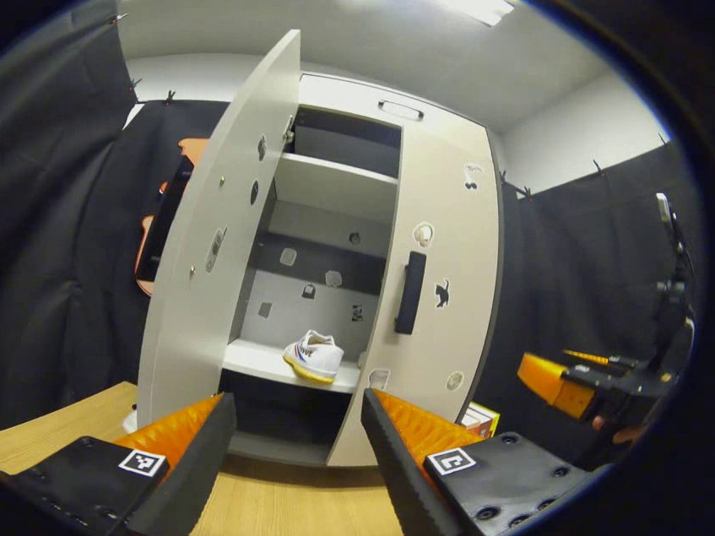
how far point <414, 197> from the white shoe at <313, 357>
Measure in millimetres. Format: JSON Answer: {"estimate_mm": 390}
camera to point <170, 367> distance pls
Measure in millimetres. Format: JSON Answer: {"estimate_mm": 175}
What is the depth value of the white shoe at <313, 357>, in millimetres? Format: JSON Answer: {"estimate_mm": 428}
the depth at point <345, 212>, in millimetres? Format: JSON Answer: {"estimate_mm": 765}
Guess how far point <296, 221> is from the lens. Measure in millimetres. Format: JSON Answer: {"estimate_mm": 735}
